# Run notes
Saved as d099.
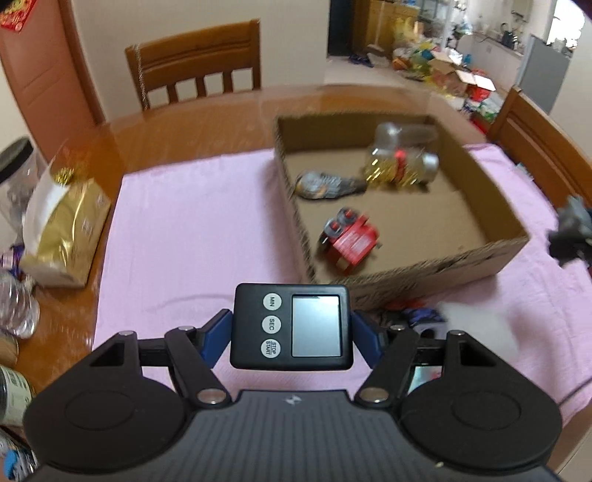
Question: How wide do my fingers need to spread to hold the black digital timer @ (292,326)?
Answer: 6.1 centimetres.

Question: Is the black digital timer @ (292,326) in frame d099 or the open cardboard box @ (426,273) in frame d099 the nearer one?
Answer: The black digital timer.

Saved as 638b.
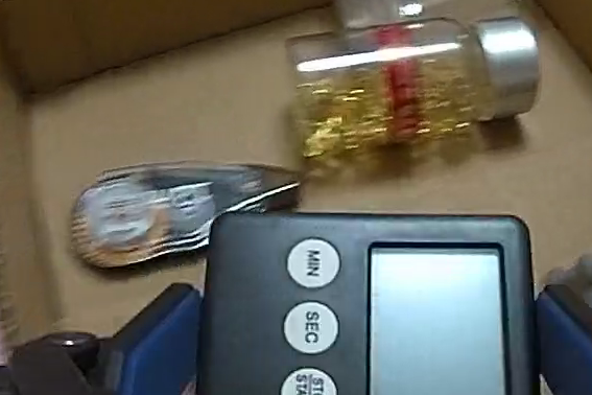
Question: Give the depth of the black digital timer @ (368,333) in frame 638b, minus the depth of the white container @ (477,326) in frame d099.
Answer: -6.0 centimetres.

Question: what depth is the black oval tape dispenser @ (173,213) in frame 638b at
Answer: 27.5 centimetres.

